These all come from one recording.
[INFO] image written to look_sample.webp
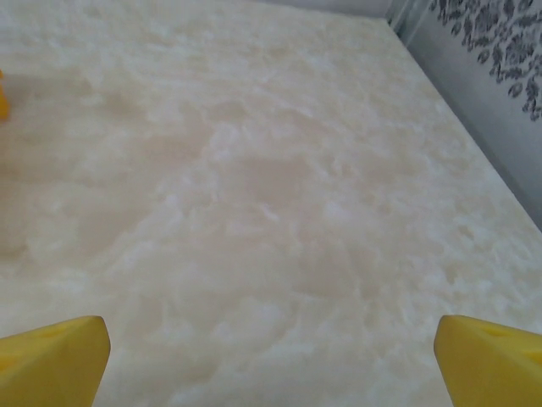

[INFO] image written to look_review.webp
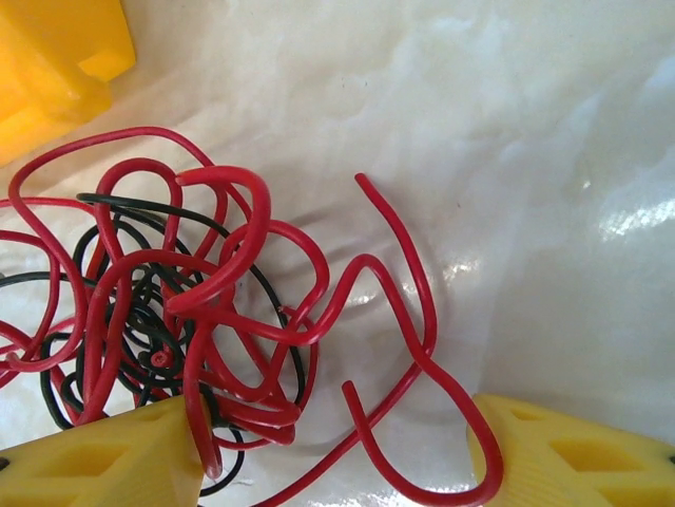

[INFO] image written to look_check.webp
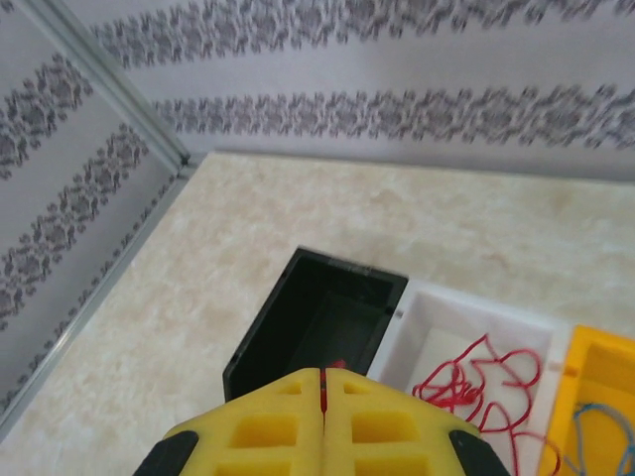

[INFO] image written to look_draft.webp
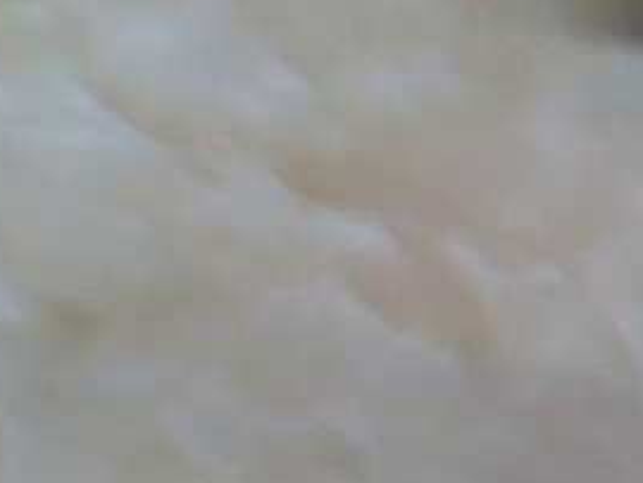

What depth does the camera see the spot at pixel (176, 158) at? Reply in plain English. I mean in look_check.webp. Maybe 74.8 cm.
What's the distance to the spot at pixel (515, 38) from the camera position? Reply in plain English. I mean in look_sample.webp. Around 33.1 cm.
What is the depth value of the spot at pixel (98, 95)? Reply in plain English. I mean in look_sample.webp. I'd say 25.6 cm.
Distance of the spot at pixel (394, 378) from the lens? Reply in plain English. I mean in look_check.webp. Estimated at 32.0 cm.
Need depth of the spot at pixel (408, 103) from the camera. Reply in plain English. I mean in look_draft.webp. It's about 17.1 cm away.
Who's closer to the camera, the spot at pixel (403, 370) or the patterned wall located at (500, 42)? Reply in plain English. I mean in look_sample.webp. It looks like the spot at pixel (403, 370) is nearer.
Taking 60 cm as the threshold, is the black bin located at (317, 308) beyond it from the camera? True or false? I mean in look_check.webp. False.
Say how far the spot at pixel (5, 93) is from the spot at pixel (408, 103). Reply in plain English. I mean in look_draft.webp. roughly 7.9 cm
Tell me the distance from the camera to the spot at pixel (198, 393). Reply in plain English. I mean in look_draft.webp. About 16.3 cm from the camera.
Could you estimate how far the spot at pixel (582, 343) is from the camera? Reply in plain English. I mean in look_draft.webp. That's 14.9 cm.
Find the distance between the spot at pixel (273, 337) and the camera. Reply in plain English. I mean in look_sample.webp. 17.9 cm from the camera.
